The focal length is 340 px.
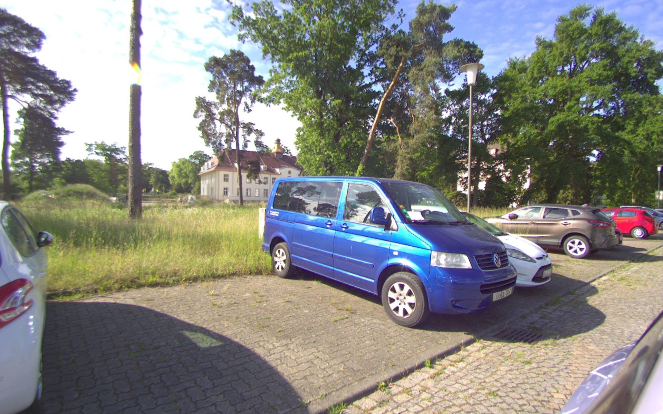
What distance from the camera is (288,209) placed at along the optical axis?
655 centimetres

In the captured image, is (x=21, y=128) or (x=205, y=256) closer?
(x=205, y=256)

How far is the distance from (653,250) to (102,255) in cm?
1677

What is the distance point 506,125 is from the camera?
40.0 metres

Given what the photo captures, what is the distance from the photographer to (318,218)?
5834 millimetres

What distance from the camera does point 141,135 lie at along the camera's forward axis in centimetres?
1393

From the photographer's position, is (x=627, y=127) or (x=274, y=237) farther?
(x=627, y=127)

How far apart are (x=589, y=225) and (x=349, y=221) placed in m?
9.03

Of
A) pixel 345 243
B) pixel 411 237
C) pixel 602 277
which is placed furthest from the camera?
pixel 602 277

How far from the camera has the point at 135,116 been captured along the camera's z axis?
13.7 meters

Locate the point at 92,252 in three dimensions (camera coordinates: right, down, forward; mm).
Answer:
(-4566, 918, 6672)

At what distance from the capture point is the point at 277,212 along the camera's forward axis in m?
6.95

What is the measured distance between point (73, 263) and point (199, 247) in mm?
2536

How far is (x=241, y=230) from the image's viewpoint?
7.92m

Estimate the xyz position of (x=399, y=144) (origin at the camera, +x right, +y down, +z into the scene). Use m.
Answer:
(7.08, -5.53, 33.50)

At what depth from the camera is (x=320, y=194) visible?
6050mm

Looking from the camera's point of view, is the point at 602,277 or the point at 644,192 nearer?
the point at 602,277

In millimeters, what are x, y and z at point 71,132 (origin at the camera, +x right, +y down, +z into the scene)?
(-28283, -7467, 38007)

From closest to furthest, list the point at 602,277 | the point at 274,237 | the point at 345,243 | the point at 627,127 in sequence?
the point at 345,243 < the point at 274,237 < the point at 602,277 < the point at 627,127

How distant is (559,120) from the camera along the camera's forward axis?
43056 mm

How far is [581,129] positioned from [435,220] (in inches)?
1833

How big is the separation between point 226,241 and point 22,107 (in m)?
40.8

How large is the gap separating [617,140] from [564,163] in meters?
5.55
